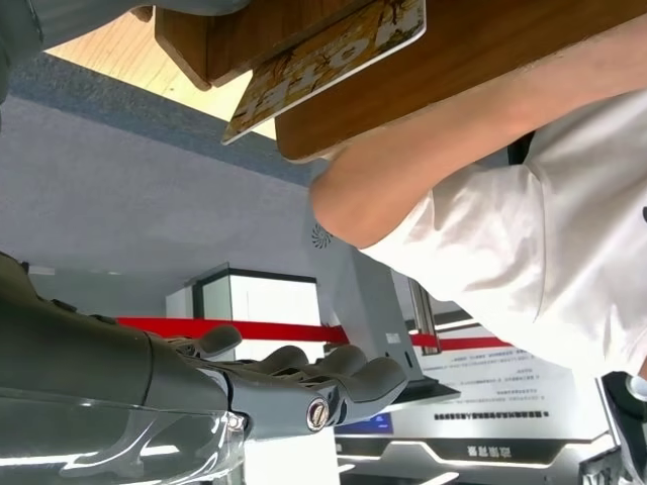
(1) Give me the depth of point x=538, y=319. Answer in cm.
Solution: 54.5cm
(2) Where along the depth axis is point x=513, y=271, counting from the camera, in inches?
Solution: 21.3in
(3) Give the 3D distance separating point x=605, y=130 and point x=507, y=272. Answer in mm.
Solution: 200mm
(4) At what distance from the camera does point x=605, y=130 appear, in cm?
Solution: 53.8cm
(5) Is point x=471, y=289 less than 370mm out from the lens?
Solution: no
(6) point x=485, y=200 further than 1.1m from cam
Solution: no
